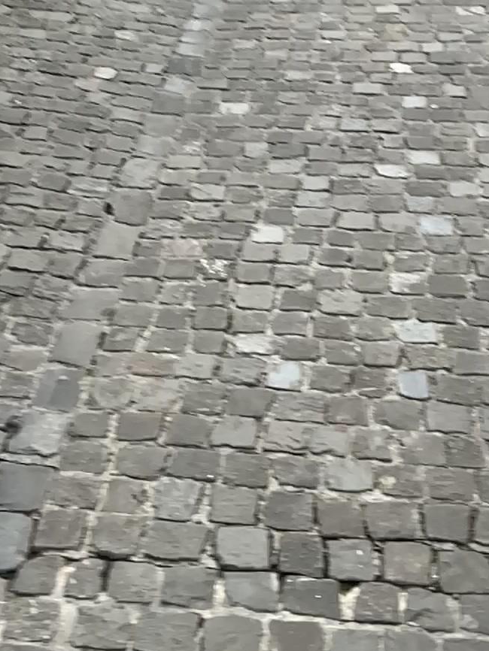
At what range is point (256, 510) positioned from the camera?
2264mm

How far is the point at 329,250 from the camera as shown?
10.1 ft

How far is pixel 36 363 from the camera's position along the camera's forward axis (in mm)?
2631

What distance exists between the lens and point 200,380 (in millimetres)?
2602

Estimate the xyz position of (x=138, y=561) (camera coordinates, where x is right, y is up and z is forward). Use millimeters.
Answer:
(-186, -408, 2147)

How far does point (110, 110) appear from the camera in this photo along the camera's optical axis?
380cm

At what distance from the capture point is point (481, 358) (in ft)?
8.80

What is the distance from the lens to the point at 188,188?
336 centimetres

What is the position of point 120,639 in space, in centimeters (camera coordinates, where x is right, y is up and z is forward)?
(-20, -50, 199)

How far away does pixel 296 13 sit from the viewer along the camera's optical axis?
4599 mm

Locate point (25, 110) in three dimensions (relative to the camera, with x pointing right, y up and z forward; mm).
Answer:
(-696, 683, 3754)

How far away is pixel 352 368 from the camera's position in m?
2.64
